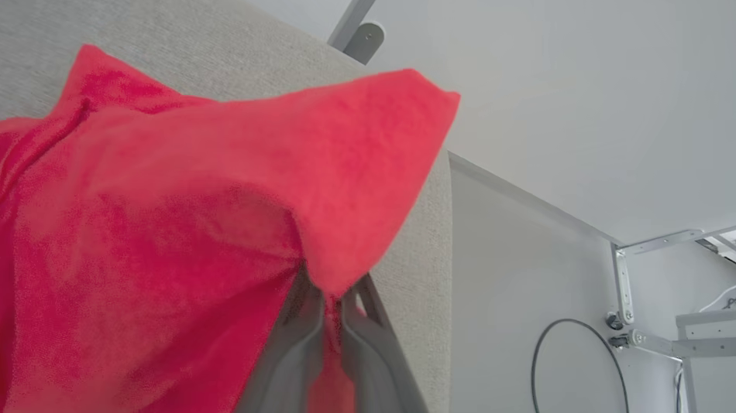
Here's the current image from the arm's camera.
Answer this for the image: the spot at [679, 366] closer to the camera than the spot at [408, 325]? (Y/N)
Answer: N
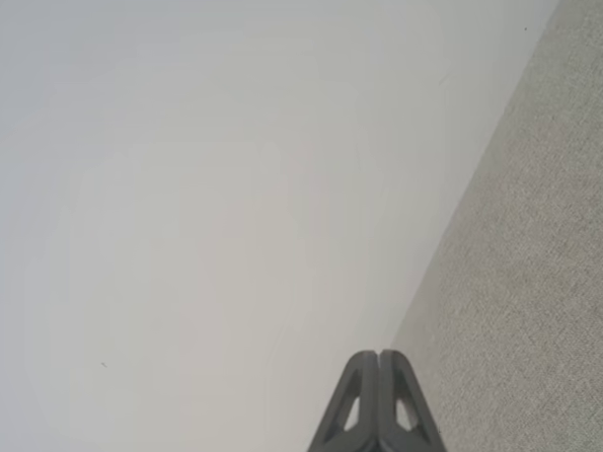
Answer this for the image: the spot at [548, 195] closer to the camera than the spot at [45, 93]? (Y/N)
Answer: Y
